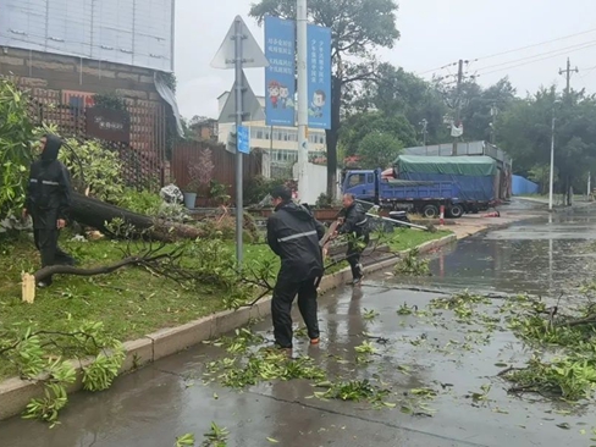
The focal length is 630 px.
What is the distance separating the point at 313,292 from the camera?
6.30 metres

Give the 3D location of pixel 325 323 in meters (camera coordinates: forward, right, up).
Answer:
(7.30, 0.32, -1.15)

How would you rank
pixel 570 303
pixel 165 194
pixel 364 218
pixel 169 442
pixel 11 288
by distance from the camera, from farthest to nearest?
1. pixel 165 194
2. pixel 364 218
3. pixel 570 303
4. pixel 11 288
5. pixel 169 442

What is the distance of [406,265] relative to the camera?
36.7ft

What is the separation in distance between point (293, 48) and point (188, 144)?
7.65m

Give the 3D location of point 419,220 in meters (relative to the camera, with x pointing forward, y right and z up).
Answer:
(24.38, 4.69, 0.12)

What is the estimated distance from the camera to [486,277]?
10.6 meters

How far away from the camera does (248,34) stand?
7746mm

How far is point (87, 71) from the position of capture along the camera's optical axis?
19.3 meters

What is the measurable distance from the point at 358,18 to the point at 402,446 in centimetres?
2487

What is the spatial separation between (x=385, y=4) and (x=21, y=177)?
2190 centimetres

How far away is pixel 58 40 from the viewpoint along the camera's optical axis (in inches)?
734

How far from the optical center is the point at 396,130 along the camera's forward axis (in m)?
50.6

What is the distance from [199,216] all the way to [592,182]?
62.3 metres

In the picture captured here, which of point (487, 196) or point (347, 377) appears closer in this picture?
point (347, 377)

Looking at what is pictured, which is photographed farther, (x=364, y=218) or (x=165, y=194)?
(x=165, y=194)

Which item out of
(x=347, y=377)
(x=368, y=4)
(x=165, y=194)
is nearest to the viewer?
(x=347, y=377)

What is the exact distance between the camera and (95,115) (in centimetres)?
1578

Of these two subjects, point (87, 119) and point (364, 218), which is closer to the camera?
point (364, 218)

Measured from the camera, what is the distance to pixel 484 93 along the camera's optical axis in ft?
240

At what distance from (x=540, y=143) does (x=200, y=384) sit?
41.9 metres

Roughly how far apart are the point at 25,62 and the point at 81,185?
30.8 feet

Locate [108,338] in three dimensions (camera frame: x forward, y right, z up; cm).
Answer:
(512, -153, -93)
